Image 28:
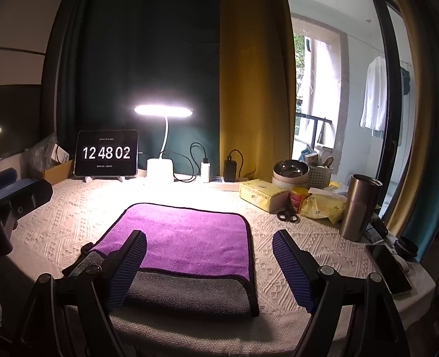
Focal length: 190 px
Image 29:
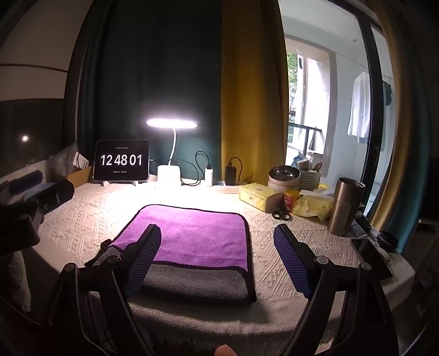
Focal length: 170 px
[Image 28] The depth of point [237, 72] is 585 mm.
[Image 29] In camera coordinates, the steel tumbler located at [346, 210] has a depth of 345 mm.
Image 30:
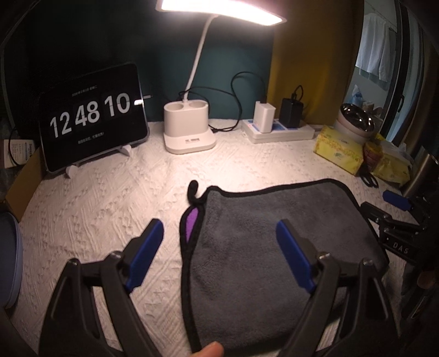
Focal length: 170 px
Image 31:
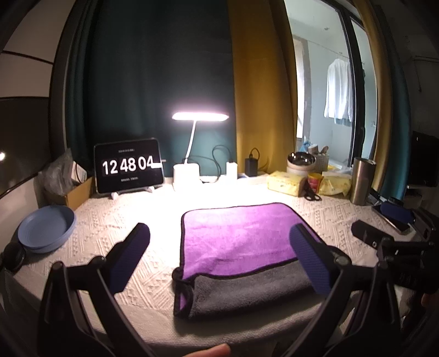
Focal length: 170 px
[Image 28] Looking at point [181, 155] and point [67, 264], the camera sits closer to point [67, 264].
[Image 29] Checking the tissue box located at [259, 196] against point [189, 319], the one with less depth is point [189, 319].
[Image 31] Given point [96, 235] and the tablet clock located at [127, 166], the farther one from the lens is the tablet clock located at [127, 166].
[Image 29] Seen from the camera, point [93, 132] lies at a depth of 646 mm.
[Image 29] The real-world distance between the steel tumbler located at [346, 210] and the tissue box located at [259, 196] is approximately 269 mm.
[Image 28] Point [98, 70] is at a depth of 552 mm.
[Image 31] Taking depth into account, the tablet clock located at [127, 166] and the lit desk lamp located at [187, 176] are 217 mm apart.
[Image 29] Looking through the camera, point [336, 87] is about 1704 mm away.
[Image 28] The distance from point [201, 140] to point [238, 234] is 383 mm.
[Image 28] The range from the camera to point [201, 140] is 661 mm.
